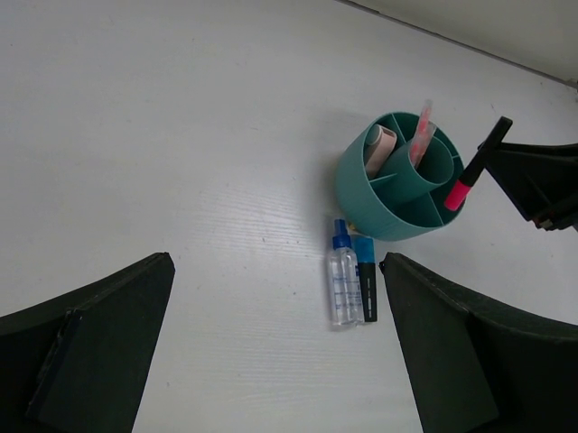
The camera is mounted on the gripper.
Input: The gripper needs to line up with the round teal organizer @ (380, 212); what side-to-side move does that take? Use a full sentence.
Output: Laterally, the round teal organizer @ (380, 212) lies away from the gripper tips by 106 mm to the right.
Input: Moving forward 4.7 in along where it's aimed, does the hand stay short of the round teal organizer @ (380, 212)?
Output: yes
